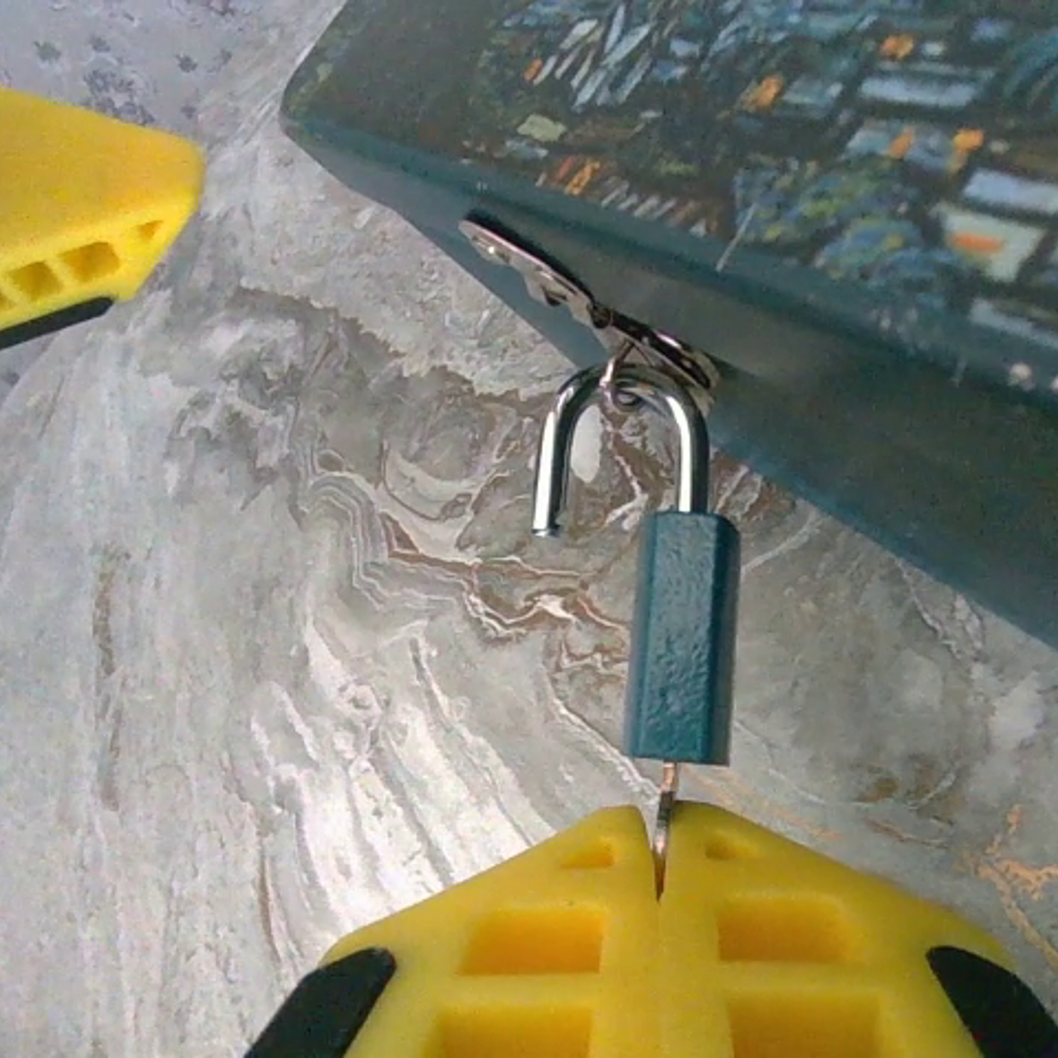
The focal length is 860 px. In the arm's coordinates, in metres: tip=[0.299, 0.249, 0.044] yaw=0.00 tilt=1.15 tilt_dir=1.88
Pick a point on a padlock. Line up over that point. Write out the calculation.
Padlock: pixel (684, 635)
Spot straight below the gripper: (781, 898)
Error right in the image ≈ 0.014 m (measured parallel to the ground, though from here the point appears left of the landing spot)
Error up in the image ≈ 0.016 m
Image right, in the arm's axes = (cos(yaw), sin(yaw)) = (cos(0.00), sin(0.00)) = (1.000, 0.000)
Image up, in the arm's axes = (-sin(yaw), cos(yaw)) = (0.000, 1.000)
Move = error right × image right + error up × image up = 0.014 × (1.000, 0.000) + 0.016 × (0.000, 1.000) = (0.014, 0.016) m
Goal = tip + move = (0.299, 0.249) + (0.014, 0.016) = (0.313, 0.265) m
Length of the move = √(0.014² + 0.016²) = 0.021 m
Lined up before the move (within 0.02 m)? 0.021 ≥ 0.02, so no
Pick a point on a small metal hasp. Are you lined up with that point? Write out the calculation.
Small metal hasp: pixel (534, 258)
Spot straight below the gripper: (781, 898)
Error right in the image ≈ 0.009 m (measured parallel to the ground, though from here the point appears left of the landing spot)
Error up in the image ≈ 0.056 m
Image right, in the arm's axes = (cos(yaw), sin(yaw)) = (cos(0.00), sin(0.00)) = (1.000, 0.000)
Image up, in the arm's axes = (-sin(yaw), cos(yaw)) = (0.000, 1.000)
Move = error right × image right + error up × image up = 0.009 × (1.000, 0.000) + 0.056 × (0.000, 1.000) = (0.009, 0.056) m
Goal = tip + move = (0.299, 0.249) + (0.009, 0.056) = (0.308, 0.305) m
Length of the move = √(0.009² + 0.056²) = 0.057 m
Lined up (within 0.02 m)? 0.057 ≥ 0.02, so no
